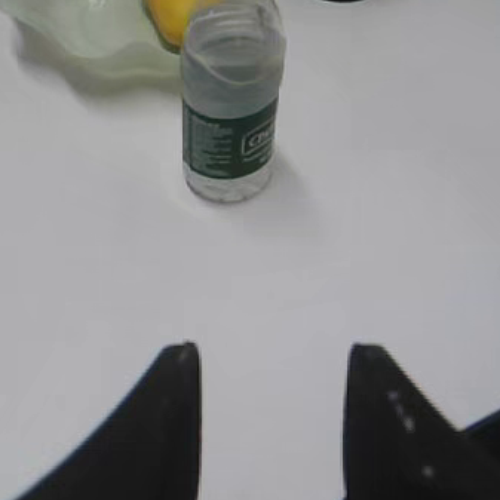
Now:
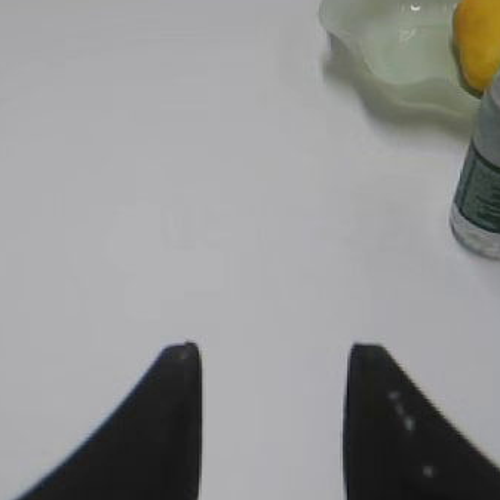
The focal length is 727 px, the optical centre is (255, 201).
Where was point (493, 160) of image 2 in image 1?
[206, 113]
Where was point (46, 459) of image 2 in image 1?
out of view
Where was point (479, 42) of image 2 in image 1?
out of view
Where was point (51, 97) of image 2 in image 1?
out of view
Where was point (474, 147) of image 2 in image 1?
[186, 104]
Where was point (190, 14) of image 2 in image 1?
out of view
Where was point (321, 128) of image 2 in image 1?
[33, 119]
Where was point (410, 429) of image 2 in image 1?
on the gripper
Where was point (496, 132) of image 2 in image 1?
[201, 85]
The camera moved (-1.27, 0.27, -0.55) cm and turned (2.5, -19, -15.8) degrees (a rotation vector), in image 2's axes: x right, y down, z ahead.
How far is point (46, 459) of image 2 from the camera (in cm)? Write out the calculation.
Same point in image 1: out of view, so can't triangulate
Depth ≈ 36.1 cm
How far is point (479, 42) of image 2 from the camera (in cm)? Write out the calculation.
Same point in image 1: out of view, so can't triangulate
Depth ≈ 53.3 cm
